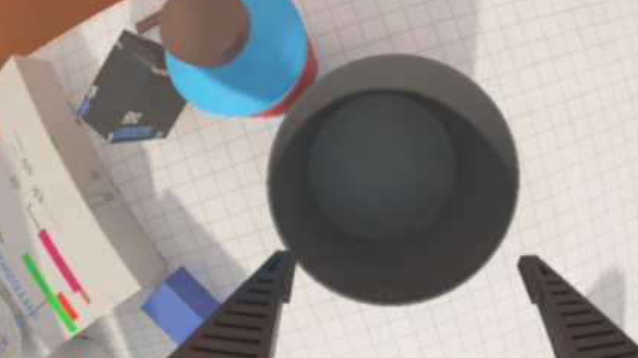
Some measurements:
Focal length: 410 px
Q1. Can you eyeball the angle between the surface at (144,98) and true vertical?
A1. 1°

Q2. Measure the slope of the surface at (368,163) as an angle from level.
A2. 0°

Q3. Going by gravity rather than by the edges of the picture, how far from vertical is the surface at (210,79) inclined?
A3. 35°

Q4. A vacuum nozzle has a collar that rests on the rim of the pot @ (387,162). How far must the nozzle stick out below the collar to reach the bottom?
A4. 71 millimetres

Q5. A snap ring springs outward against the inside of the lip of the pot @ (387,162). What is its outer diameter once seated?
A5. 119 millimetres

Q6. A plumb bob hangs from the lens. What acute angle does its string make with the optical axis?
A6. 8°

